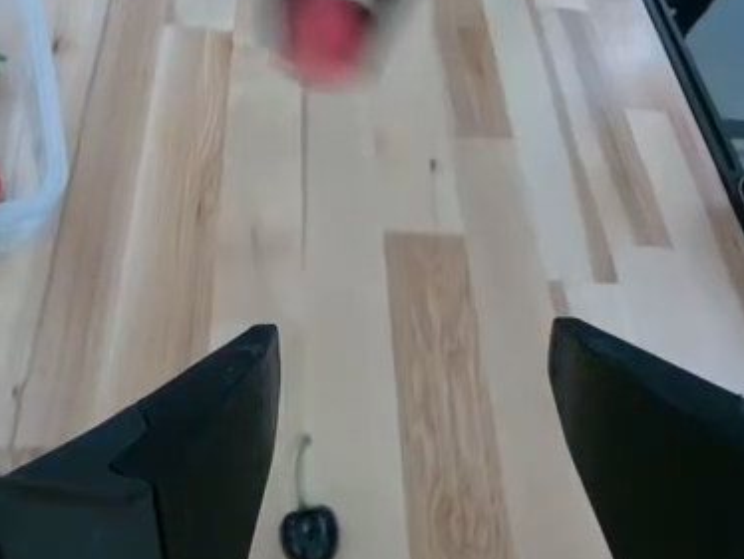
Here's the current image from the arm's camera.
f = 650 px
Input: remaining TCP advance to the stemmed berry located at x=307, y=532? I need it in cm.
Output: approximately 10.7 centimeters
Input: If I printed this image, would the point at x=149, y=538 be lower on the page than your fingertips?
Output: yes
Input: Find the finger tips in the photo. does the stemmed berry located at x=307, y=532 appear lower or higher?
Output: lower
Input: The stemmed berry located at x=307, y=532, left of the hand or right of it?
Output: left
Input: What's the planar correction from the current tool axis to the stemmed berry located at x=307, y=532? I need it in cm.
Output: 2.9 centimeters to the left, then 14.6 centimeters down
